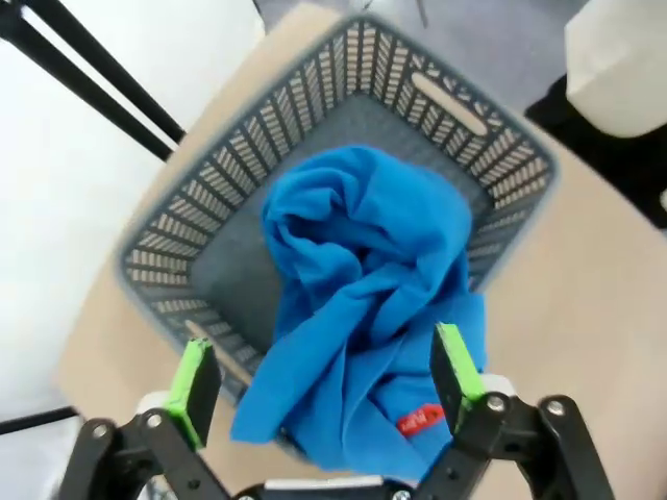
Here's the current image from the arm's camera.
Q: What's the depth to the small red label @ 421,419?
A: 236 mm.
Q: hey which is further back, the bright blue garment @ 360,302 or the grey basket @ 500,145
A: The grey basket.
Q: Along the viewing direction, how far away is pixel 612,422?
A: 350 mm.
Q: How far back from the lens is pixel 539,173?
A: 286 mm.
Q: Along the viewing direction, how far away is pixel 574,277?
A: 373 mm.
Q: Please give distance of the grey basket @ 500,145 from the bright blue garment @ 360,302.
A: 192 mm.
